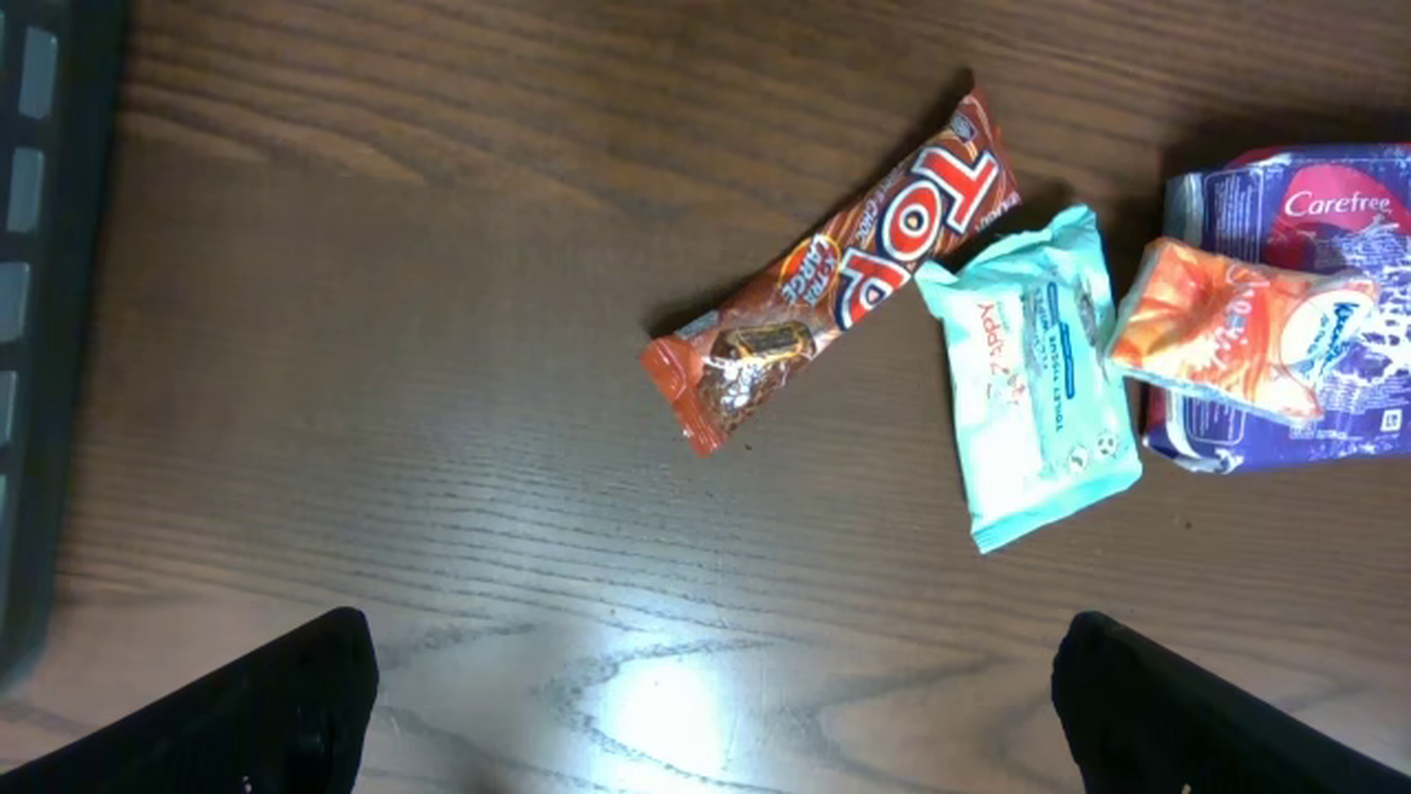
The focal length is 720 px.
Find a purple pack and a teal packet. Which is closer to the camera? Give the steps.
Purple pack: at (1301, 208), depth ≈ 26.2 cm
Teal packet: at (1046, 440), depth ≈ 29.1 cm
Depths: 26.2 < 29.1
Closer to the camera: purple pack
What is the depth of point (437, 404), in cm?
29.7
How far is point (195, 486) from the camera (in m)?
0.29
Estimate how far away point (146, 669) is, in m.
0.30
